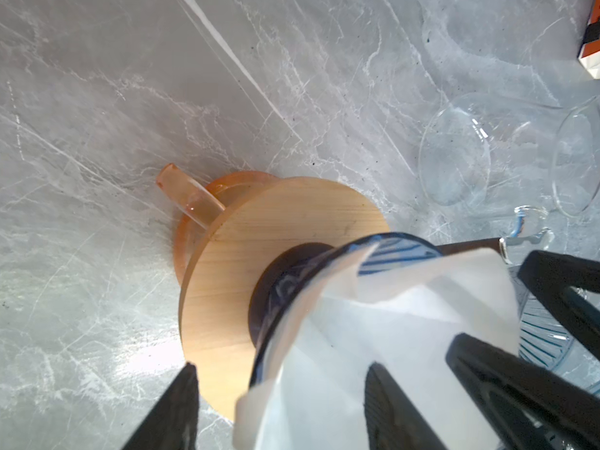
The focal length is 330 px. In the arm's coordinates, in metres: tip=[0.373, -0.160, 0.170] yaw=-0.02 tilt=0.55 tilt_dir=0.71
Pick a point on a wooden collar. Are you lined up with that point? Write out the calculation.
Wooden collar: at (258, 255)
Going straight down, the gripper lands at: (228, 306)
Error right in the image ≈ 0.015 m
Error up in the image ≈ 0.020 m
Image right, in the arm's axes = (cos(yaw), sin(yaw)) = (cos(-0.02), sin(-0.02)) = (1.000, -0.020)
Image up, in the arm's axes = (-sin(yaw), cos(yaw)) = (0.020, 1.000)
Move = error right * image right + error up * image up = 0.015 * (1.000, -0.020) + 0.020 * (0.020, 1.000) = (0.015, 0.020) m
Target = tip + move = (0.373, -0.160) + (0.015, 0.020) = (0.388, -0.140) m
Distance to move = sqrt(0.015^2 + 0.020^2) = 0.025 m
Lined up (within 0.02 m)? 0.025 >= 0.02, so no
